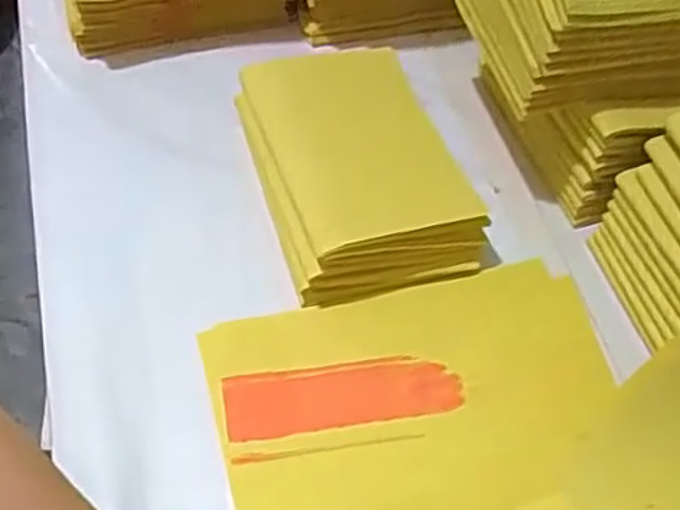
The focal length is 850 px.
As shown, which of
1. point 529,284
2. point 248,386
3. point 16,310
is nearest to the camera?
point 248,386

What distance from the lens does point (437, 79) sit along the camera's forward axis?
25.35 inches

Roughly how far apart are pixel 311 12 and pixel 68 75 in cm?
19.2

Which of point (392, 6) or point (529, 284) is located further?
point (392, 6)

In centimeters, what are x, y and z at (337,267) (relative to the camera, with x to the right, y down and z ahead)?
(-0.1, 0.7, 49.9)

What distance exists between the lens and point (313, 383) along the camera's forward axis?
1.628 ft

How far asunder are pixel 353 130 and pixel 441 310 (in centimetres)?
14.1

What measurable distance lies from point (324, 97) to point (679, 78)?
226mm

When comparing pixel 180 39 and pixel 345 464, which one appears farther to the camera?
pixel 180 39

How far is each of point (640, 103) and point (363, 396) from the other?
0.819 ft

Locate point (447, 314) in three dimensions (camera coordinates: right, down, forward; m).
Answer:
(0.065, 0.037, 0.525)

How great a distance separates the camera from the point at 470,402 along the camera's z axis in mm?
493

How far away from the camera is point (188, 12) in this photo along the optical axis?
63.8cm

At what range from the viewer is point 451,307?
1.734ft

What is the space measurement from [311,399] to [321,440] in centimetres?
2.5

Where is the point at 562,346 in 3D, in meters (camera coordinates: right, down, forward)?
(0.134, 0.055, 0.521)

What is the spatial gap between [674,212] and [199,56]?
1.179 feet

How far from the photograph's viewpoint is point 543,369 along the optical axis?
0.51 meters

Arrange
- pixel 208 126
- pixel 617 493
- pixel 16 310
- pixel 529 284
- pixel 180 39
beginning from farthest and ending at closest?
pixel 16 310
pixel 180 39
pixel 208 126
pixel 529 284
pixel 617 493

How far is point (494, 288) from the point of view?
540mm

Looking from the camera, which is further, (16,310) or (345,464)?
(16,310)

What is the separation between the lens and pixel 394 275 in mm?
526

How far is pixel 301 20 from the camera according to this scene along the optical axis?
0.66 m
